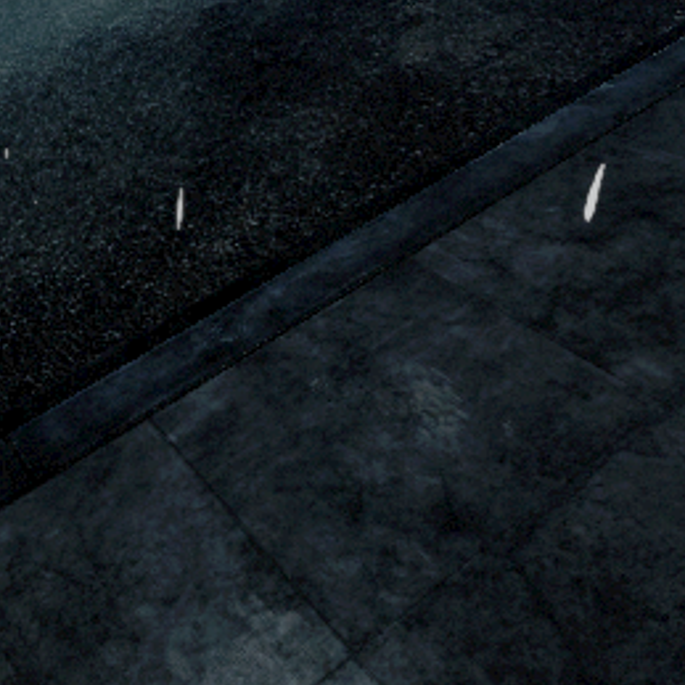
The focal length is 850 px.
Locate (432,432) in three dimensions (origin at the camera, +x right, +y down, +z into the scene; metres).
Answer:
(0.29, 0.30, 3.13)

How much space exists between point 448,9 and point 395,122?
1787 millimetres

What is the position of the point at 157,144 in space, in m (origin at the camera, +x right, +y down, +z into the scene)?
(-1.28, -1.37, 5.58)

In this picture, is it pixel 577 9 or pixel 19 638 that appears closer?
pixel 19 638

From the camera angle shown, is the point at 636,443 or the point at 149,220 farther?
the point at 149,220

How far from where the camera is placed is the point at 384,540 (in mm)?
2820

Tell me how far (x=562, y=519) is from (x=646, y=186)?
191cm

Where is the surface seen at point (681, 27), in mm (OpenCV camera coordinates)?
(2123, -2043, 5626)

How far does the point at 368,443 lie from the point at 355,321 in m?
0.66

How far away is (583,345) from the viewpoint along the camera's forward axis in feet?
11.0

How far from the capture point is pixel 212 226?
15.6ft

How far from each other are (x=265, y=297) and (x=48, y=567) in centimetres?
147

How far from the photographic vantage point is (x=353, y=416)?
3218 millimetres

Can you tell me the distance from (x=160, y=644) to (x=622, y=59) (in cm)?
449

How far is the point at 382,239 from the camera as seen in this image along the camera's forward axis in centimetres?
397

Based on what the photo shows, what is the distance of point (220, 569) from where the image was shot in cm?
279

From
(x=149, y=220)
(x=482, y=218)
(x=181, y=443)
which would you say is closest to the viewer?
(x=181, y=443)

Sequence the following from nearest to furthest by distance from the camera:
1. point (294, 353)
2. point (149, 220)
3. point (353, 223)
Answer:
point (294, 353) → point (353, 223) → point (149, 220)

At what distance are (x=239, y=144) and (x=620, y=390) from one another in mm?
3136

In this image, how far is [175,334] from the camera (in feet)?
13.0

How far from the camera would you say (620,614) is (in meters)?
2.58

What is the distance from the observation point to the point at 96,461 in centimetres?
318

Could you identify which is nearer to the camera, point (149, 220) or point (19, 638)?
point (19, 638)
